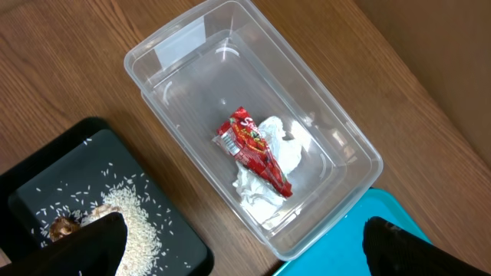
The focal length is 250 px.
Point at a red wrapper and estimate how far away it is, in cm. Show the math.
Position in the image: (239, 139)
Endpoints: (226, 122), (291, 186)
Apparent span = √((291 - 226)² + (186 - 122)²) = 91 px
Real span ≈ 12.4 cm
Distance from the camera = focal length × real span / apparent span = 250 × 12.4 / 91 = 34.1 cm
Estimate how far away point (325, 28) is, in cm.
46.6
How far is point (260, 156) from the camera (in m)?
0.334
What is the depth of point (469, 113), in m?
0.436
